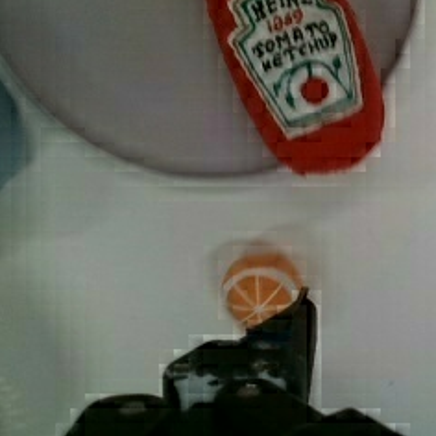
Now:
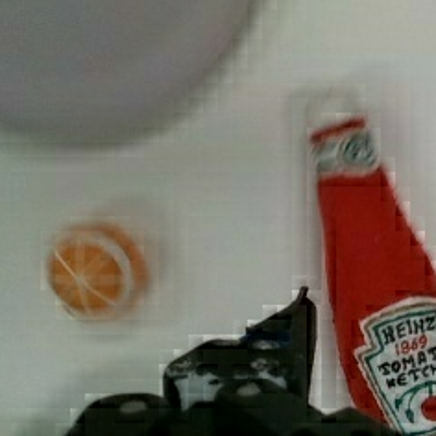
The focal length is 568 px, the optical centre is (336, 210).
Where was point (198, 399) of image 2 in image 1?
on the gripper
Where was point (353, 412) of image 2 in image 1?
on the gripper
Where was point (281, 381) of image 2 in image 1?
on the gripper
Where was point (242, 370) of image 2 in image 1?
on the gripper
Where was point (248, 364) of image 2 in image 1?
on the gripper
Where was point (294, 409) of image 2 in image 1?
on the gripper
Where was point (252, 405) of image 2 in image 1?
on the gripper
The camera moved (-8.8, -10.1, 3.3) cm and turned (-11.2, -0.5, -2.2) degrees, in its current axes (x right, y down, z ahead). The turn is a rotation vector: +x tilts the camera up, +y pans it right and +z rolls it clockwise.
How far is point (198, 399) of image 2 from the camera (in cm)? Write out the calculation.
Match in image 1: it moves with the camera, so can't triangulate
Depth by eye ≈ 10.3 cm
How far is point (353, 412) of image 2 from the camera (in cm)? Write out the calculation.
Match in image 1: it moves with the camera, so can't triangulate
Depth by eye ≈ 8.7 cm
